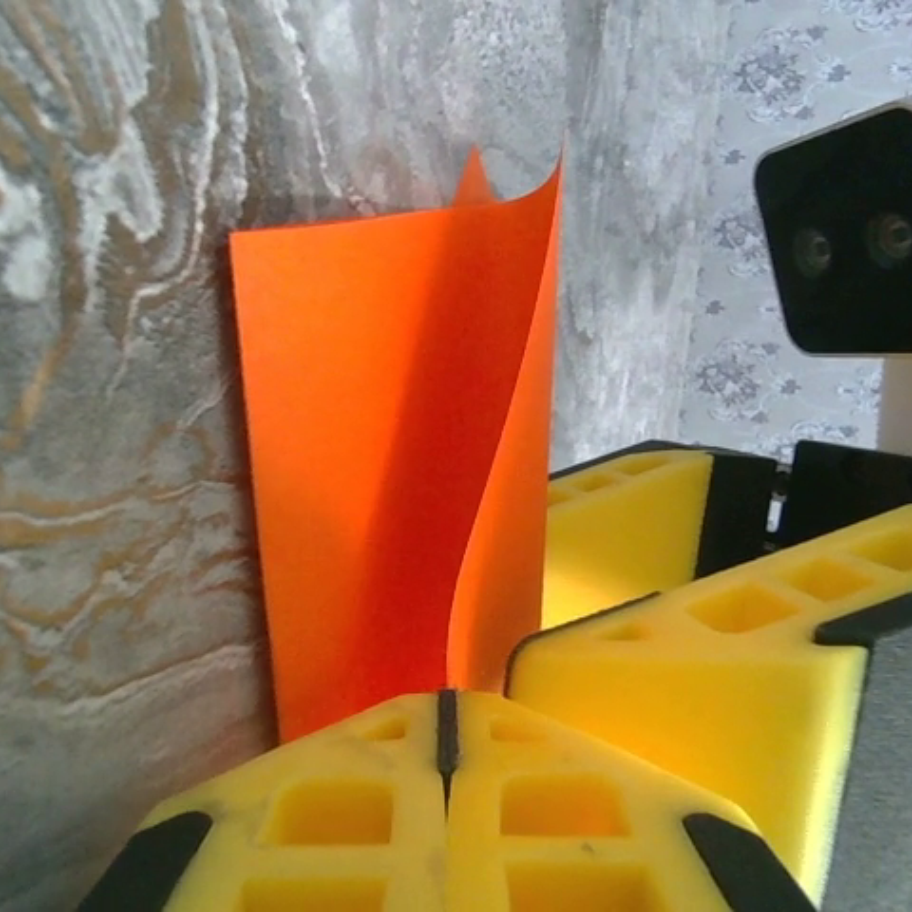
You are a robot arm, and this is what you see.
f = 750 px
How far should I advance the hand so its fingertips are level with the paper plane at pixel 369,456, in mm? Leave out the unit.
14

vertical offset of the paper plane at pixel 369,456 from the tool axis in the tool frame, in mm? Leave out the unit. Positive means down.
-32

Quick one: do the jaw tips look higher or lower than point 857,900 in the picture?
higher

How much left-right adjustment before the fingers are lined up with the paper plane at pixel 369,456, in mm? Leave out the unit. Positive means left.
+10

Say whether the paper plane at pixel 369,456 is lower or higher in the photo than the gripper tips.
higher

